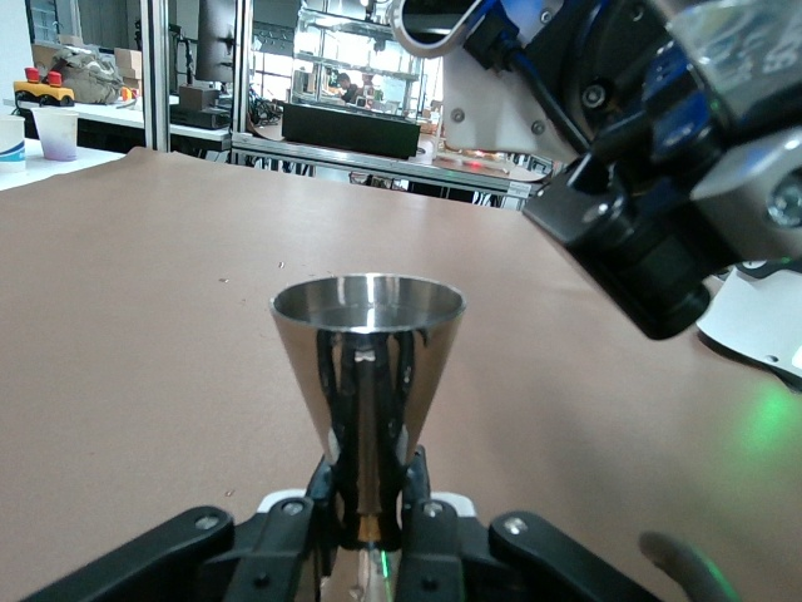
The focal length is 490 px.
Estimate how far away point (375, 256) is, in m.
0.69
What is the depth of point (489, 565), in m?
0.11
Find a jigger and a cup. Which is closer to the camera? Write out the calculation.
Jigger: at (366, 337), depth ≈ 9.7 cm
Cup: at (57, 124), depth ≈ 92.8 cm
Compare the depths: 9.7 < 92.8
Closer to the camera: jigger
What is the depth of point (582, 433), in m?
0.38
